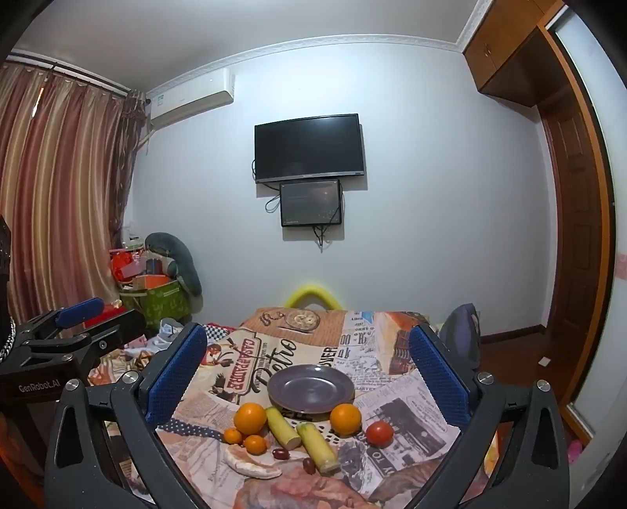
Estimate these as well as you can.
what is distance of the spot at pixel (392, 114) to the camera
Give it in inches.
55.2
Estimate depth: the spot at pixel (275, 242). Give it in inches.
65.5
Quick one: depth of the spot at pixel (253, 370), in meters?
0.576
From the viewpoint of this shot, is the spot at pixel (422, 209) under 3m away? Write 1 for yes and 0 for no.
1
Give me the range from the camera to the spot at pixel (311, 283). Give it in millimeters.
1658
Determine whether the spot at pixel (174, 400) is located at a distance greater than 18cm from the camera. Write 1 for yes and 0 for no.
0
